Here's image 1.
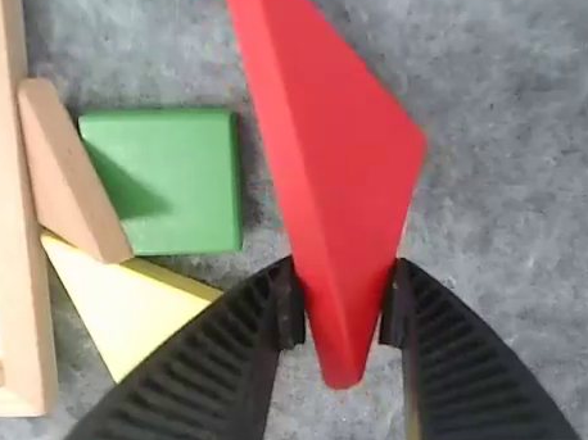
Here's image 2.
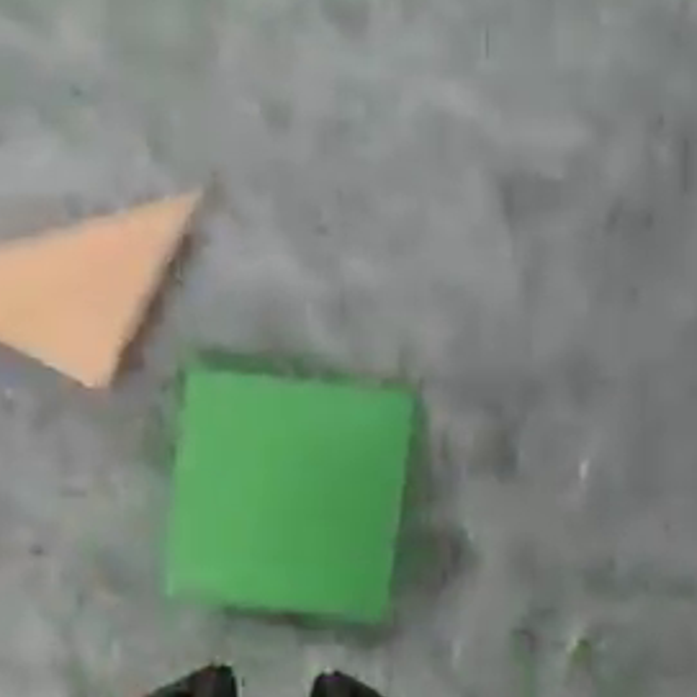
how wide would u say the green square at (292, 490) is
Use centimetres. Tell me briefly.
Roughly 3.6 centimetres.

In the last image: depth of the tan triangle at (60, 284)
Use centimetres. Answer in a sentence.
It's about 18.0 centimetres away.

